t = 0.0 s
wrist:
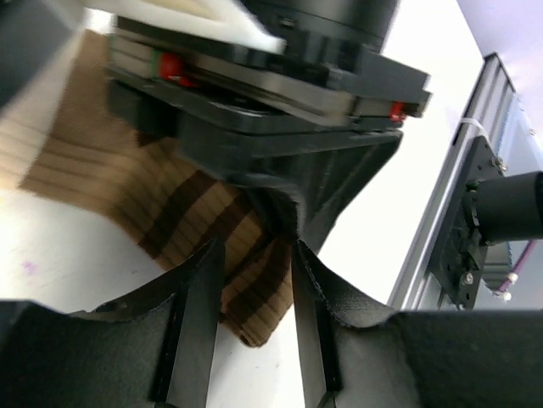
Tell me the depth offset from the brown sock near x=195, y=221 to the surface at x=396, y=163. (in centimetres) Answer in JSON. {"value_cm": 12.6}
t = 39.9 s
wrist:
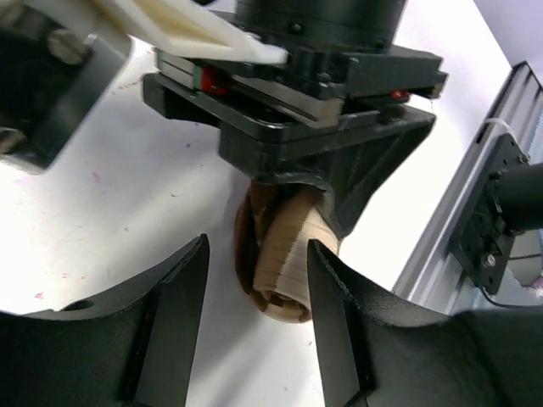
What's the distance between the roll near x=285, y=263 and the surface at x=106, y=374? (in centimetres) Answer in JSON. {"value_cm": 10.4}
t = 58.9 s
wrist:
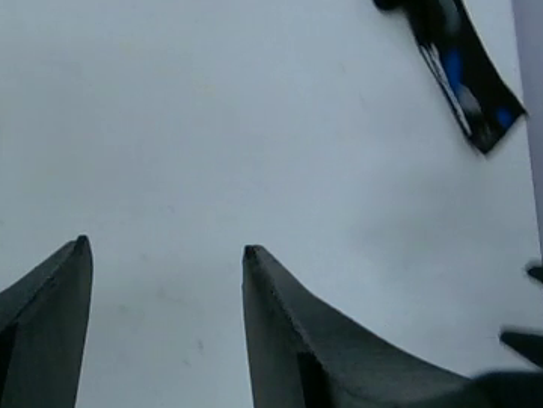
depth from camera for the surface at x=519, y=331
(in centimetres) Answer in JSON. {"value_cm": 35.9}
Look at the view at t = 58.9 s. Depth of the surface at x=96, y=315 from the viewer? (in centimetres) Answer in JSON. {"value_cm": 38.7}
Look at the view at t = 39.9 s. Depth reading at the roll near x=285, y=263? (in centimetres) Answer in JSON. {"value_cm": 15.9}
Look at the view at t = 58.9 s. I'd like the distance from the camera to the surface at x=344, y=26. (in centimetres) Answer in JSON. {"value_cm": 55.2}
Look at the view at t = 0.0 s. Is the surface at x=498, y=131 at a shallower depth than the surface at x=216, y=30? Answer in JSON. {"value": false}
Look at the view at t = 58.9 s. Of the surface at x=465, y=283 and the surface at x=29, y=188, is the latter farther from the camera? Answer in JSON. {"value": false}
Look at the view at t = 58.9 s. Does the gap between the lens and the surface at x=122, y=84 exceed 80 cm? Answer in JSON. {"value": false}
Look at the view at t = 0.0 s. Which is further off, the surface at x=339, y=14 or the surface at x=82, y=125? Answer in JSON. {"value": "surface at x=82, y=125"}
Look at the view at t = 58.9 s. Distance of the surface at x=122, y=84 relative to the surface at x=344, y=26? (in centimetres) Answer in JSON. {"value_cm": 23.7}
